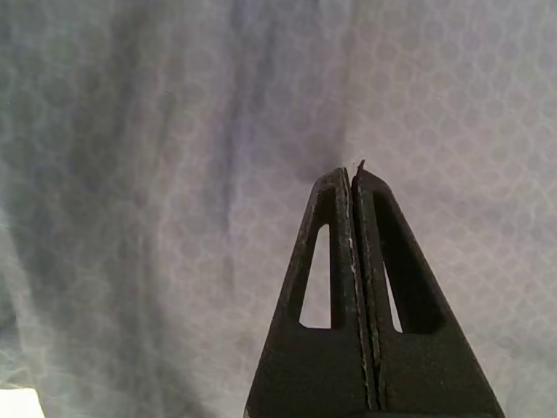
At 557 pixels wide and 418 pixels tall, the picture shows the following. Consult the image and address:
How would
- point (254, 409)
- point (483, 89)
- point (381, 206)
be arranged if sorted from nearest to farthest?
1. point (254, 409)
2. point (381, 206)
3. point (483, 89)

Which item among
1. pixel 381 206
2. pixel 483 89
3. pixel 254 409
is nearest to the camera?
pixel 254 409

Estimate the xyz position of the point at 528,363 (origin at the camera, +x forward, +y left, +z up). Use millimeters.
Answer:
(189, -104, -64)

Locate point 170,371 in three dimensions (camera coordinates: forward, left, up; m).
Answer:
(0.152, 0.034, -0.051)

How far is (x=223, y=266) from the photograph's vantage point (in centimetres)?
14.9

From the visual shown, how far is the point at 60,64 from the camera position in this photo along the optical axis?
109mm

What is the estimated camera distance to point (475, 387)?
73mm

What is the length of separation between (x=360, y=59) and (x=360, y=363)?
0.095 metres

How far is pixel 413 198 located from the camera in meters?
0.160

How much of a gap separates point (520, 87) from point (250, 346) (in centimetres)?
12.6

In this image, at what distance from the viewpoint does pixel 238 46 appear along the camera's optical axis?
0.431ft

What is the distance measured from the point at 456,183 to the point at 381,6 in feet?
0.212

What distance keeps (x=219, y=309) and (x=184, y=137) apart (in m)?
0.057

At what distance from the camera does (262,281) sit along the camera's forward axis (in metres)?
0.154

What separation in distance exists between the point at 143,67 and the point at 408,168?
0.088 meters

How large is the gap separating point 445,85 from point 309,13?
0.051 m

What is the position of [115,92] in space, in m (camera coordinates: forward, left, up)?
(0.119, 0.040, 0.029)

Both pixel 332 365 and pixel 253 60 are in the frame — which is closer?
pixel 332 365

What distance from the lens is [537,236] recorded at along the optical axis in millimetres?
169

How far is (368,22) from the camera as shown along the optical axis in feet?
0.449

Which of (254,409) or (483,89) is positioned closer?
(254,409)

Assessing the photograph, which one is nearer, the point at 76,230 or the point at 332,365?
the point at 332,365

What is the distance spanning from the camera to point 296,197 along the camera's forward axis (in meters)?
0.144
